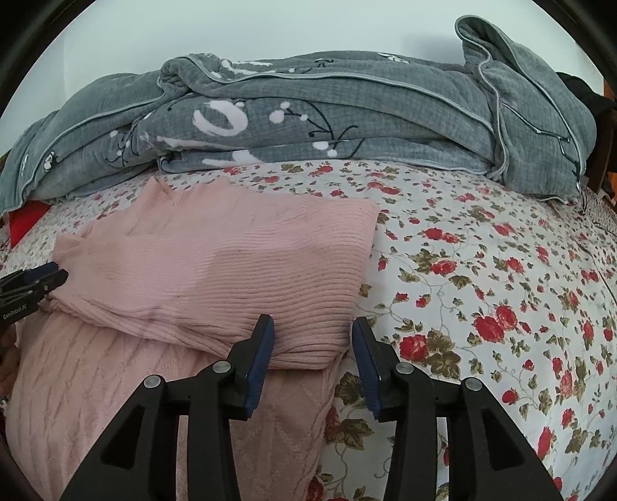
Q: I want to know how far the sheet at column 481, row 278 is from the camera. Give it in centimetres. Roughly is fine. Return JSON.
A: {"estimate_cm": 15}
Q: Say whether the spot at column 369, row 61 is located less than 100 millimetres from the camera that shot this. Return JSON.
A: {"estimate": false}
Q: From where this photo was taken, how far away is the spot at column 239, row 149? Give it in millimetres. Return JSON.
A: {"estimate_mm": 331}
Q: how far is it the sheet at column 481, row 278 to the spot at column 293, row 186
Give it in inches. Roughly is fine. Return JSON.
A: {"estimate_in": 9}
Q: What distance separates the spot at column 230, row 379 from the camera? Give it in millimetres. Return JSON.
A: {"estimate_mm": 70}
